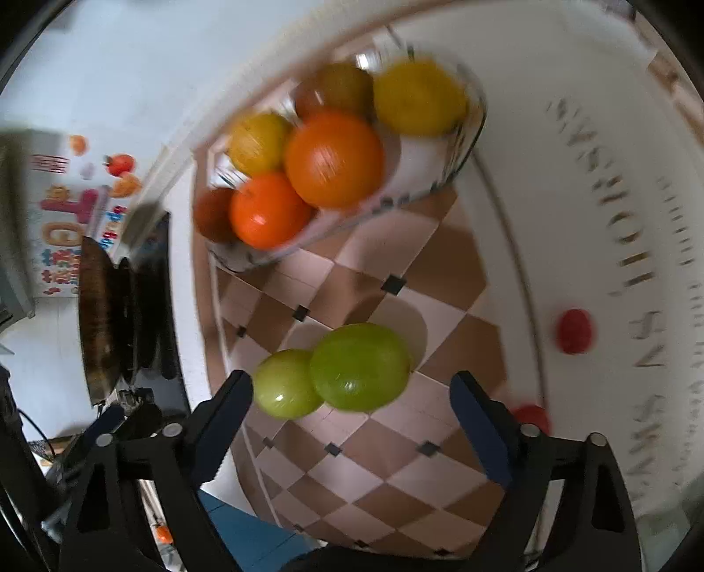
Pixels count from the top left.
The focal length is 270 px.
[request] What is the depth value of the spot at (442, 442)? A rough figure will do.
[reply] Around 16 cm.
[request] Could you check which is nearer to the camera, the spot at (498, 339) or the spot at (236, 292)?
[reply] It looks like the spot at (498, 339) is nearer.
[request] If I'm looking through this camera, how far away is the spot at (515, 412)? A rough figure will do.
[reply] 13 cm from the camera.
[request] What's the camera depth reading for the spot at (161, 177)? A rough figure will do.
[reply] Approximately 36 cm.
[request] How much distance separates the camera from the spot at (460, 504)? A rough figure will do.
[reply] Estimated at 15 cm.
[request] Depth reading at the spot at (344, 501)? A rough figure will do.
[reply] Roughly 20 cm.
